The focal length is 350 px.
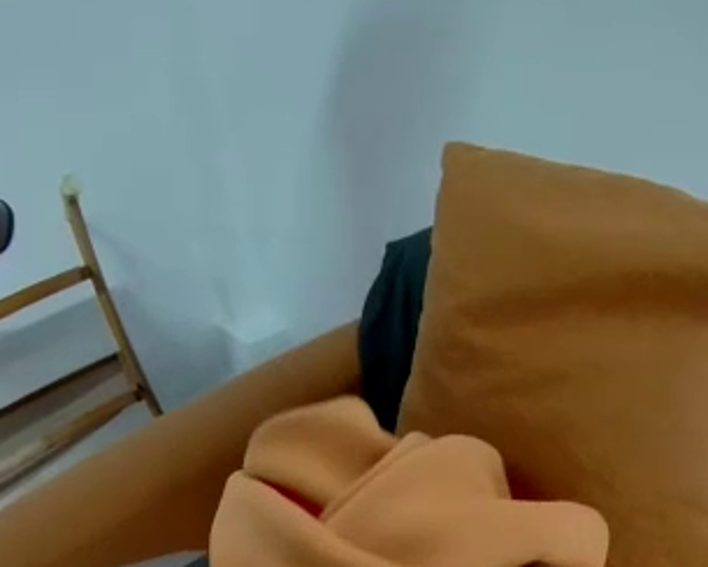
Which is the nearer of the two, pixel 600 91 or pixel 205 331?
pixel 600 91

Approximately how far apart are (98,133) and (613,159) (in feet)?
2.95

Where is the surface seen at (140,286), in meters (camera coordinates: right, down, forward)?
(-0.508, -0.011, 0.776)

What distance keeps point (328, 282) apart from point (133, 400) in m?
0.38

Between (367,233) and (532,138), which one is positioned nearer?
(532,138)

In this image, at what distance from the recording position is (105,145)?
0.69m

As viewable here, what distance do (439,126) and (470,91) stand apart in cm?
5.0

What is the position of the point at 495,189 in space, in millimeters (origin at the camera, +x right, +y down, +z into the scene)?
(80, -56, 196)

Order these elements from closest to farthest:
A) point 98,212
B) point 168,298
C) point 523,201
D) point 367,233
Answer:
point 523,201, point 367,233, point 98,212, point 168,298

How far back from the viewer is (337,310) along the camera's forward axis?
60.4cm

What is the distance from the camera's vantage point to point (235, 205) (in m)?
0.77

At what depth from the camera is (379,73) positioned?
414mm

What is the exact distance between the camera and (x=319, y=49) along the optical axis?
0.47m

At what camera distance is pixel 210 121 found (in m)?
0.75

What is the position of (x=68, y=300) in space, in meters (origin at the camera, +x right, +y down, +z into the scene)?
(-0.604, 0.007, 0.634)

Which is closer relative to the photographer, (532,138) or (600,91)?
(600,91)

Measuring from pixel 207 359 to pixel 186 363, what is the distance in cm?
5.8

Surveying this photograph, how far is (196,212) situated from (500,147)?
0.72m

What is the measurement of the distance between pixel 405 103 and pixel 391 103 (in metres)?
0.02

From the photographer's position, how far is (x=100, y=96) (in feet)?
2.17

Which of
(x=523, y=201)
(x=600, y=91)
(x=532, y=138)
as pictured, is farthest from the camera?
(x=532, y=138)

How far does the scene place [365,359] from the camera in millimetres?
379

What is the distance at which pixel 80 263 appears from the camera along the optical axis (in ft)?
2.23
